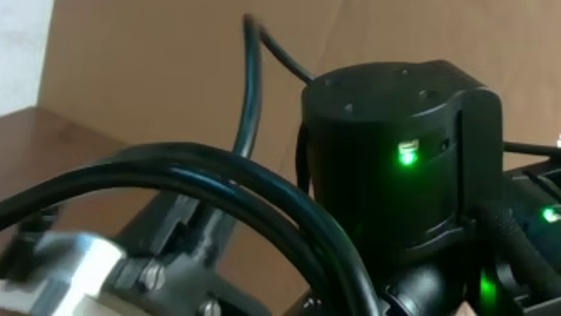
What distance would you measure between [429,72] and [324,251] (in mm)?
130

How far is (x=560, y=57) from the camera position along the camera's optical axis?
783mm

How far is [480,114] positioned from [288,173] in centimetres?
75.6

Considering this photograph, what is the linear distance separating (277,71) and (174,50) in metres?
0.16

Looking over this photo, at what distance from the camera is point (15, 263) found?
0.15 m

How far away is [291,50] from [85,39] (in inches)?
12.71

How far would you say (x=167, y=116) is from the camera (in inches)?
37.18

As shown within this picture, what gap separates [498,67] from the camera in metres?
0.81

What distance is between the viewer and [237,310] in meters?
0.16

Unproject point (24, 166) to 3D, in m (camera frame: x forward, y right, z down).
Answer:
(0.804, -0.338, 0.013)

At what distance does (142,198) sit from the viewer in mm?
831

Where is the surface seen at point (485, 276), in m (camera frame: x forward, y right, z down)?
(0.221, 0.088, 0.051)

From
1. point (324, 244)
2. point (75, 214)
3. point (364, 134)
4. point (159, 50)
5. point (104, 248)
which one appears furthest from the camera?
point (159, 50)

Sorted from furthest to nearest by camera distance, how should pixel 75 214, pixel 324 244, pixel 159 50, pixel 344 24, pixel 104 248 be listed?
1. pixel 159 50
2. pixel 344 24
3. pixel 75 214
4. pixel 104 248
5. pixel 324 244

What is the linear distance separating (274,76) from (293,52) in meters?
0.05

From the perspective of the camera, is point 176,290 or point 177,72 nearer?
point 176,290

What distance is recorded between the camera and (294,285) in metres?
0.75

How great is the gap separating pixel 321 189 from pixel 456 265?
66 mm

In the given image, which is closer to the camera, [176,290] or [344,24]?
[176,290]

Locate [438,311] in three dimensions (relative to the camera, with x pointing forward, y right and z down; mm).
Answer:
(205, 62, 61)

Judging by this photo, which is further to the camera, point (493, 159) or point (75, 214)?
point (75, 214)

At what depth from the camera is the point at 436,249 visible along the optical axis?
19.7 cm

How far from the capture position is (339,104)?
19.0 centimetres
